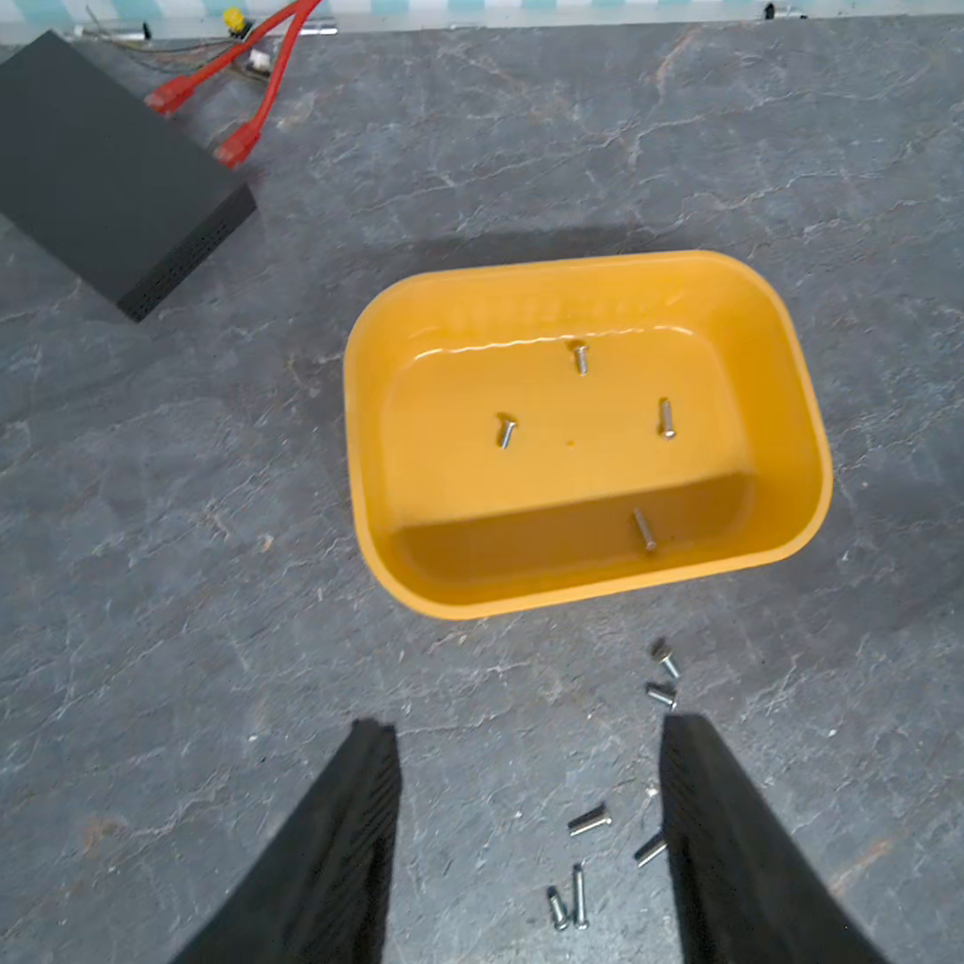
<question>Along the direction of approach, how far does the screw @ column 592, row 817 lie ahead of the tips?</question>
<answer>Approximately 12.5 centimetres.</answer>
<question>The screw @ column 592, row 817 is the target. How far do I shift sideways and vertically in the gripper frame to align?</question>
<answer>Right: 3.8 centimetres, then down: 22.3 centimetres.</answer>
